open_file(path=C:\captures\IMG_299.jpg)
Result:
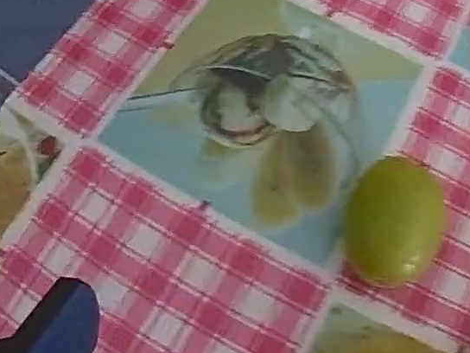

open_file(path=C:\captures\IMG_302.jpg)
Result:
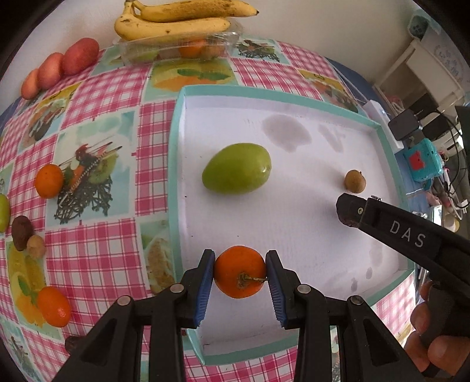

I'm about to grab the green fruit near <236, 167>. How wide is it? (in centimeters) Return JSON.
{"value_cm": 4.9}

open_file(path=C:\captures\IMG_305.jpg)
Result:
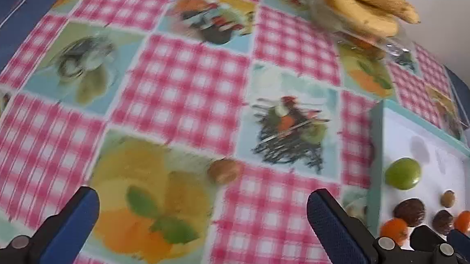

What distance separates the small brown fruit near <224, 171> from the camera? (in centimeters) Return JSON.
{"value_cm": 20.2}

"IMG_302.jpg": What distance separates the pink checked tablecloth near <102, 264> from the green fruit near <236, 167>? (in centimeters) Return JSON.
{"value_cm": 13.5}

